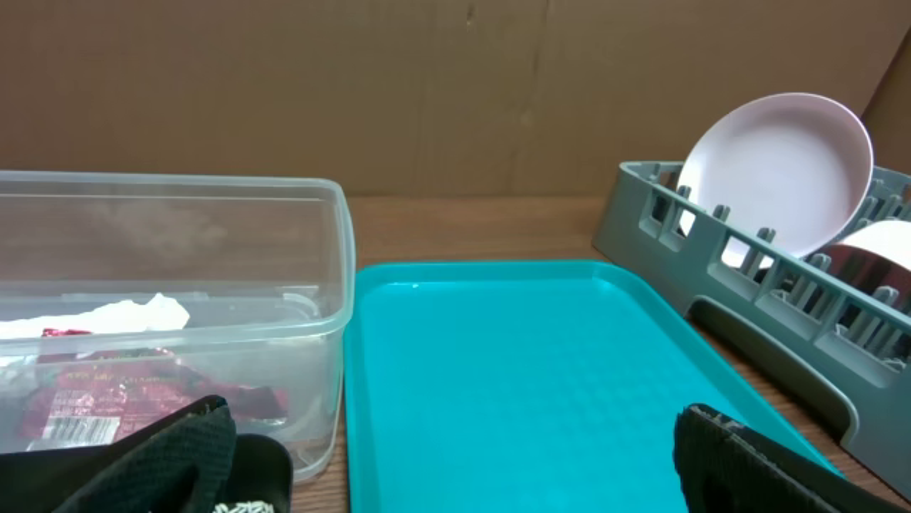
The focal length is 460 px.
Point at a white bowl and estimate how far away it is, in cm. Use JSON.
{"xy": [779, 163], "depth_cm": 48.0}
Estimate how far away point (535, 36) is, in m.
0.566
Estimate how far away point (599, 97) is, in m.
0.632
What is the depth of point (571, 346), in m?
0.389
